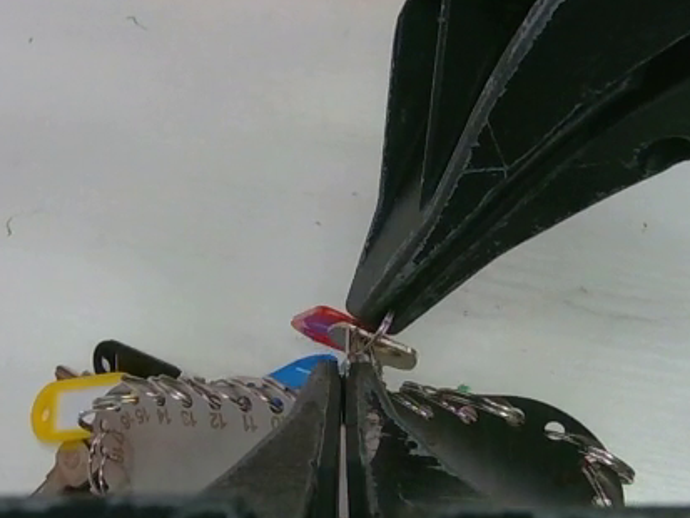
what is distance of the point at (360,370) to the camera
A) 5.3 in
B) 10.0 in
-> A
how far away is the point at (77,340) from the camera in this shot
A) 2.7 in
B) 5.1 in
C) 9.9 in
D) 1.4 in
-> C
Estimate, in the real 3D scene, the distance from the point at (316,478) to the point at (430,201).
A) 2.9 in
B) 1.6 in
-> A
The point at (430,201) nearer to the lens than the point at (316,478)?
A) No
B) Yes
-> A
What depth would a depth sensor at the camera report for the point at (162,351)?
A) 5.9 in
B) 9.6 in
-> B
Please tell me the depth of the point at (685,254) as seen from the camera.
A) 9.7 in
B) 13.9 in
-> A
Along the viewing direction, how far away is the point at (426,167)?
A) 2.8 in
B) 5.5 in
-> B
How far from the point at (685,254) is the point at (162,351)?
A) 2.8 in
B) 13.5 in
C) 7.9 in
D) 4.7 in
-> C
